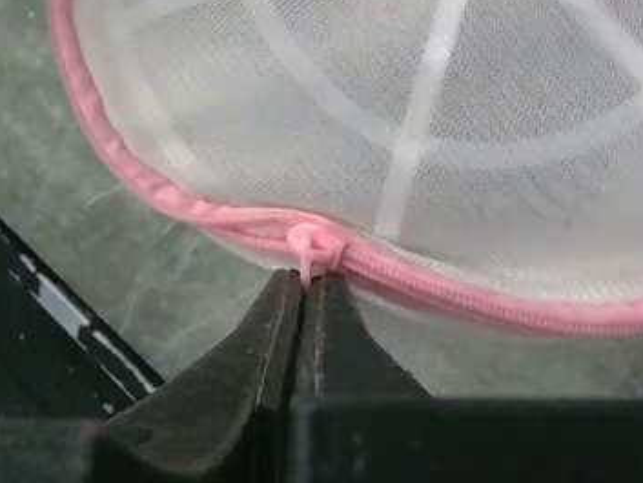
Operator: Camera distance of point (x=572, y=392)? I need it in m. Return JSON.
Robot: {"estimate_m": 0.250}
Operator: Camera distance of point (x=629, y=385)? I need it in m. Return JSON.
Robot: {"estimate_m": 0.244}
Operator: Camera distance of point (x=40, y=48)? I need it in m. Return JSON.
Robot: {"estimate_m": 0.355}
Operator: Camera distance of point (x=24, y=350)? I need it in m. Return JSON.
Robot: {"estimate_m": 0.339}
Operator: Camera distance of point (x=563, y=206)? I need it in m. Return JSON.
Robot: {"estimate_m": 0.144}
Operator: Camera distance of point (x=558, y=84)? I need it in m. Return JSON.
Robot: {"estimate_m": 0.139}
